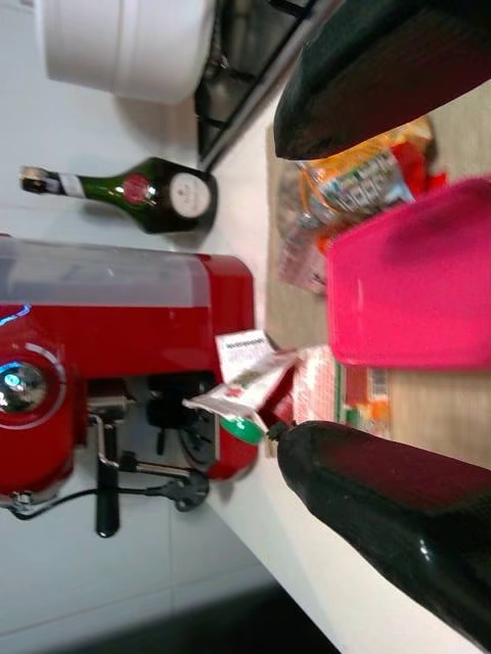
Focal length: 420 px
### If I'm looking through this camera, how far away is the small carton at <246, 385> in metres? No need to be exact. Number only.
0.24

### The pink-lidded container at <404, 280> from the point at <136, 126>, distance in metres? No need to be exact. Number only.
0.58

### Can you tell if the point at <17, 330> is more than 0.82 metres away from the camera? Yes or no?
no

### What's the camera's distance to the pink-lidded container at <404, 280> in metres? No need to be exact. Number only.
0.16

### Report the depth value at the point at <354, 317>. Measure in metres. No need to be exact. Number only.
0.19

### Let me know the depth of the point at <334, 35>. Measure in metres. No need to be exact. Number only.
0.07

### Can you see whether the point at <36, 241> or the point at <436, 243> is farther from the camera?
point at <36, 241>

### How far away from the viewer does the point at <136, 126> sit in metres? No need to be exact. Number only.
0.62

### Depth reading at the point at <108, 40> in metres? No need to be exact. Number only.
0.42

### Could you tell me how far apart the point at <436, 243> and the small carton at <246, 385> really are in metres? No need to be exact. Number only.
0.13

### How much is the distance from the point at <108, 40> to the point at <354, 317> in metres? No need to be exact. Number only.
0.41

